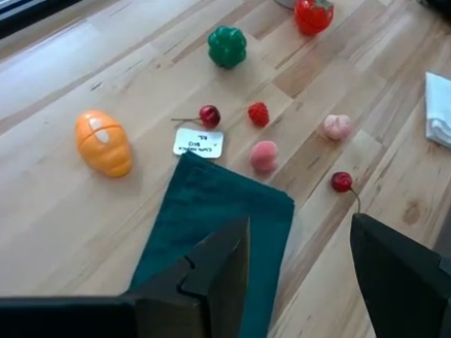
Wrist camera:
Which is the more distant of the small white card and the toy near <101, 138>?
the small white card
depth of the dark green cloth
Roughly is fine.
325 mm
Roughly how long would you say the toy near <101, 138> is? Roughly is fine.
65 mm
